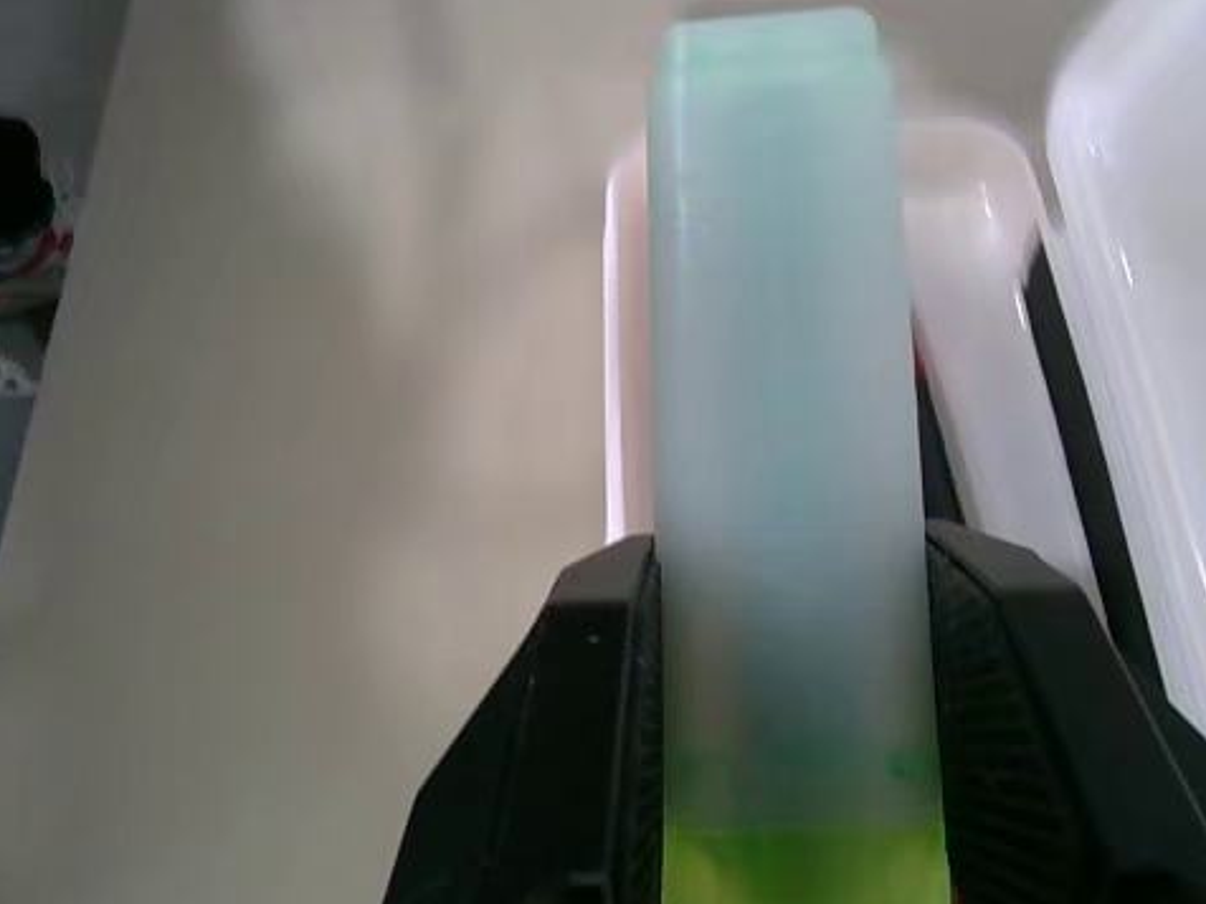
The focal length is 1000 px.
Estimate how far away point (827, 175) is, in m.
0.098
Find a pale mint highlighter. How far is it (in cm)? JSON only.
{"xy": [779, 457], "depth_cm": 9.1}
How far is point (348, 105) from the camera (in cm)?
25.6
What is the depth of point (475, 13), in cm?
26.9
